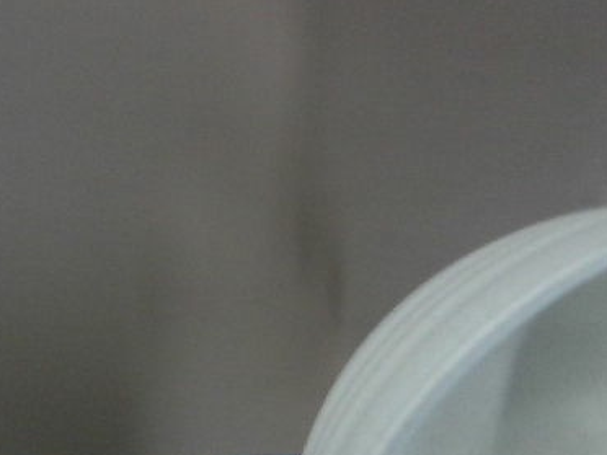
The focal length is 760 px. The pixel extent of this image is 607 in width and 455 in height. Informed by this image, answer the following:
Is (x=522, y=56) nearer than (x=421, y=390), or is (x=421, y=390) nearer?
(x=421, y=390)

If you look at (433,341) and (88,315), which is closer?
(433,341)

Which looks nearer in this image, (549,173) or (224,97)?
(224,97)

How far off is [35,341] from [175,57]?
9.3 centimetres

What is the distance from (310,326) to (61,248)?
3.20 inches

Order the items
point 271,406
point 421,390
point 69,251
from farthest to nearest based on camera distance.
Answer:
point 271,406, point 69,251, point 421,390

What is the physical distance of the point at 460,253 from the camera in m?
0.252

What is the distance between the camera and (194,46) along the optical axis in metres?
0.220

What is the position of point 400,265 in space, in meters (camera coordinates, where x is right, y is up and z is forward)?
(0.031, -0.012, 0.246)

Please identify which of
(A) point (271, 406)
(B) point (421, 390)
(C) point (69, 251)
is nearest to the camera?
(B) point (421, 390)

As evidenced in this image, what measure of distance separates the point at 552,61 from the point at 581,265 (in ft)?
0.432

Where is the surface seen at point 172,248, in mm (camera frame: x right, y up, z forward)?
(-39, -6, 225)

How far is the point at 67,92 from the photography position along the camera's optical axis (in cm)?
21.2

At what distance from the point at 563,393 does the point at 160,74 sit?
0.452 feet

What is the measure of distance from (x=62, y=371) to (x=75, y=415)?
0.015 meters

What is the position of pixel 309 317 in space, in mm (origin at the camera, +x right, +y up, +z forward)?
(2, -29, 240)

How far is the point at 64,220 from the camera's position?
0.707 feet

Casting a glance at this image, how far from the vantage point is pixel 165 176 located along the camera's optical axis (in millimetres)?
222

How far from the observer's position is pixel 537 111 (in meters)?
0.253

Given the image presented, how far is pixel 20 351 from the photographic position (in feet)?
0.710

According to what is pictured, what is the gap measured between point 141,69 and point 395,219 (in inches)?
3.57

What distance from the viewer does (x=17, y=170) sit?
0.211 meters

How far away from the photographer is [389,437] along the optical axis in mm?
123
